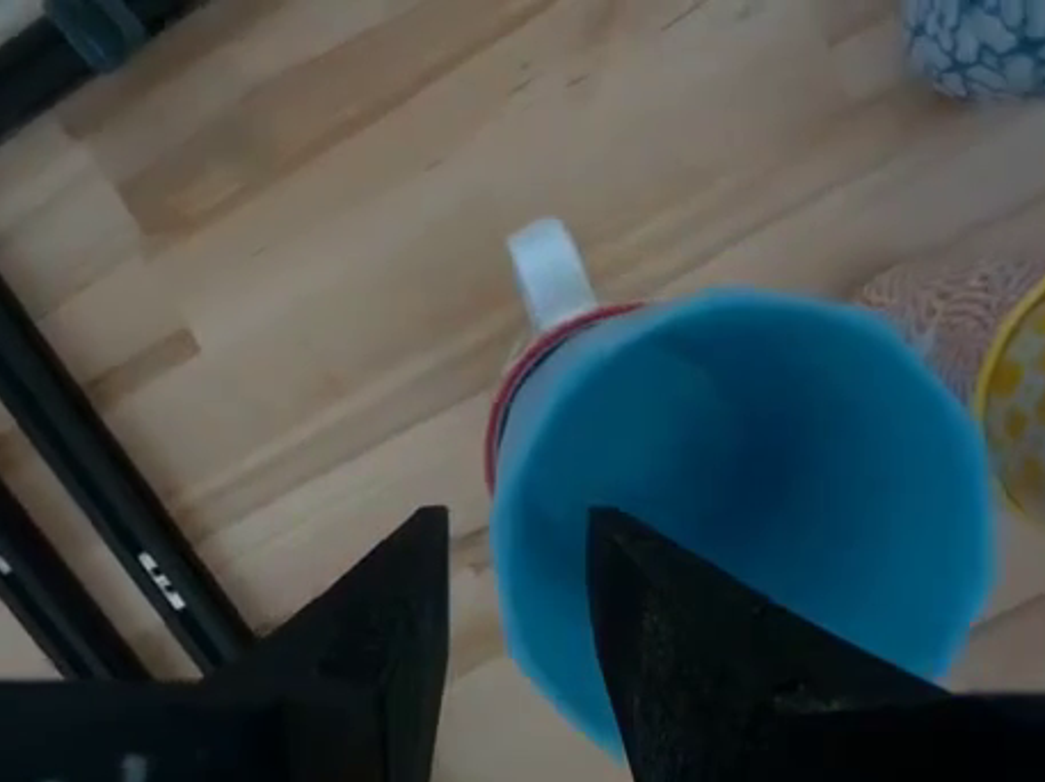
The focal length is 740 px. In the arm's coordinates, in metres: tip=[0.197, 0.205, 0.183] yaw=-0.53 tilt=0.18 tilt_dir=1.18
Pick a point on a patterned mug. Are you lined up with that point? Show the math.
Patterned mug: at (998, 49)
Where the gripper would land: (501, 381)
Offset right in the picture ≈ 0.158 m
Offset up in the picture ≈ 0.114 m
Picture right, in the arm's axes = (cos(yaw), sin(yaw)) = (cos(-0.53), sin(-0.53)) = (0.863, -0.506)
Picture up, in the arm's axes = (-sin(yaw), cos(yaw)) = (0.506, 0.863)
Move = offset right * picture right + offset up * picture up = 0.158 * (0.863, -0.506) + 0.114 * (0.506, 0.863) = (0.194, 0.018) m
New position = tip + move = (0.197, 0.205) + (0.194, 0.018) = (0.391, 0.223) m
Distance to move = sqrt(0.194^2 + 0.018^2) = 0.195 m
Lined up (within 0.02 m)? 0.195 >= 0.02, so no
